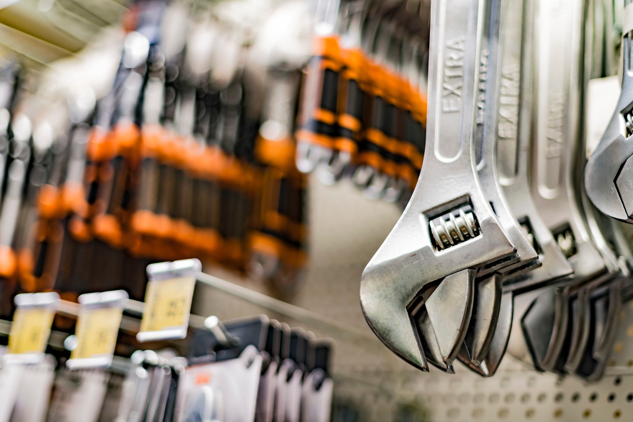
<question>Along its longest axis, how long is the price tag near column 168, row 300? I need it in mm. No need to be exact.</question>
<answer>55 millimeters</answer>
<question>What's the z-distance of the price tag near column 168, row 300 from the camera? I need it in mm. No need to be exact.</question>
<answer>607 millimeters</answer>
